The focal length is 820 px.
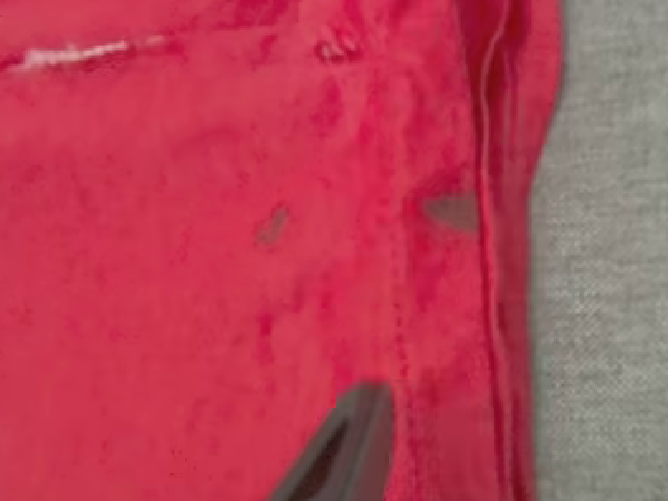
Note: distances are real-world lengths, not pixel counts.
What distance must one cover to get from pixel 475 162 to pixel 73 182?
0.078 metres

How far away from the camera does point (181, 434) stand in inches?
5.88

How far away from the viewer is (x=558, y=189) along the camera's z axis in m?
0.128

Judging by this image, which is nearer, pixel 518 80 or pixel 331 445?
pixel 331 445

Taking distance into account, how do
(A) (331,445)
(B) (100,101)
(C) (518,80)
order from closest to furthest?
(A) (331,445) → (C) (518,80) → (B) (100,101)

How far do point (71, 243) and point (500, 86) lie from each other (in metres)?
0.084

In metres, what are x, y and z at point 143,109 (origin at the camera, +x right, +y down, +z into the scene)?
(-0.032, -0.024, 0.161)

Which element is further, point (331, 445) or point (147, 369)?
point (147, 369)

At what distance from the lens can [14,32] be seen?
0.586 ft

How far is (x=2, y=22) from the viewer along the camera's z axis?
0.181 metres

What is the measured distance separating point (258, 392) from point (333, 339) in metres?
0.016

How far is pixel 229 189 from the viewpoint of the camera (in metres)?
0.153

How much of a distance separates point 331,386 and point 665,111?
7.0 cm

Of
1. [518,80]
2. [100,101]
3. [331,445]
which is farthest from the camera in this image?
[100,101]

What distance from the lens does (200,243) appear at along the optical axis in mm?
154

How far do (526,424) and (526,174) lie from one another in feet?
0.131

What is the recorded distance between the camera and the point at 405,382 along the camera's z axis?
0.429ft

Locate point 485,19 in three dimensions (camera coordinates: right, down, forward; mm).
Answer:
(24, -36, 130)

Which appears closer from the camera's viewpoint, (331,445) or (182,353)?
(331,445)

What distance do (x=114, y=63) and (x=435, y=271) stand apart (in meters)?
0.073

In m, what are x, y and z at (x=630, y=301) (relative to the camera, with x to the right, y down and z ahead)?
(0.045, 0.007, 0.119)

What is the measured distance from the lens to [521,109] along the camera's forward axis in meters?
0.130

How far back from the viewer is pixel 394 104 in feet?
0.444
